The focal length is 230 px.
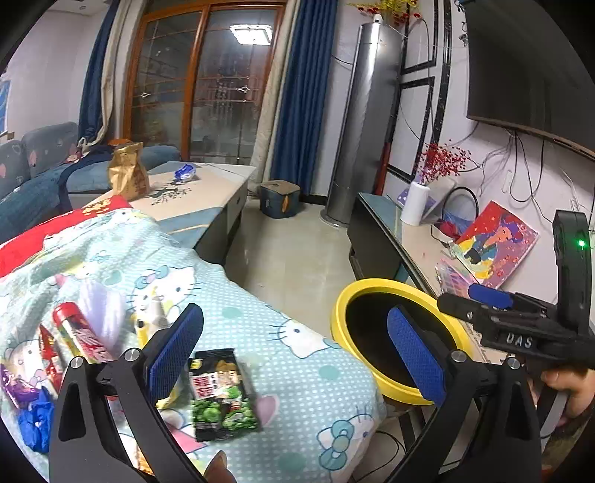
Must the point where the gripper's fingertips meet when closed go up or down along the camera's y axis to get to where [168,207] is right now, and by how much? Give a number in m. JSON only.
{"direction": "up", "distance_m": 0.181}

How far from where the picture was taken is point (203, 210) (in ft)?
2.68

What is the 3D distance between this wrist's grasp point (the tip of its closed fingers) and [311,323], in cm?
90.6

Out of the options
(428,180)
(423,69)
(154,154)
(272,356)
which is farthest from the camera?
(154,154)

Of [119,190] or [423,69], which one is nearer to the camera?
[119,190]

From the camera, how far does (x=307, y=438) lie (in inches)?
5.26

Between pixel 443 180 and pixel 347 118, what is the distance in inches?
36.81

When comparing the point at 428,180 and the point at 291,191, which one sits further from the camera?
the point at 291,191

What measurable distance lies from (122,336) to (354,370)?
24.8 centimetres

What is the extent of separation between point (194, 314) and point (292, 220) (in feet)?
5.82

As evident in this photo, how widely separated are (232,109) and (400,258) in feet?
7.06

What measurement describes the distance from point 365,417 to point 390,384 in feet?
0.24

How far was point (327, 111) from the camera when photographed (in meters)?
1.81

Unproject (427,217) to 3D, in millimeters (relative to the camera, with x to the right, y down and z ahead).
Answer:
(686, -141, 1043)

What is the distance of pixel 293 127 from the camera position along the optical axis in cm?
176.0

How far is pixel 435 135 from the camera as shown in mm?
1089

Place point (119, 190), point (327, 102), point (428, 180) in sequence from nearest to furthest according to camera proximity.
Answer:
point (119, 190)
point (428, 180)
point (327, 102)

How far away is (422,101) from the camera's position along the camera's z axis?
3.868 feet

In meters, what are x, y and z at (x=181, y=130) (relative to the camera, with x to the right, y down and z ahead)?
(-1.213, -1.207, 1.976)

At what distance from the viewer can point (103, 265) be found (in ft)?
0.77

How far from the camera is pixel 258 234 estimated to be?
1589mm

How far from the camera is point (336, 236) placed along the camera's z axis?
1.74m

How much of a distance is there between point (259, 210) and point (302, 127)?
813mm

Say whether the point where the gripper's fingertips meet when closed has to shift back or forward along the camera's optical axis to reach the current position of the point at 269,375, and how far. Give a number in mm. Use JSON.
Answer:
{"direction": "forward", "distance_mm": 53}

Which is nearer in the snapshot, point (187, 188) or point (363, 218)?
point (187, 188)

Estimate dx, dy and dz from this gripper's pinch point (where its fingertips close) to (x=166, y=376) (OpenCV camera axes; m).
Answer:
(-0.047, 0.014, -0.067)

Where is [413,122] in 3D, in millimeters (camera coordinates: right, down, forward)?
(855, -886, 1327)
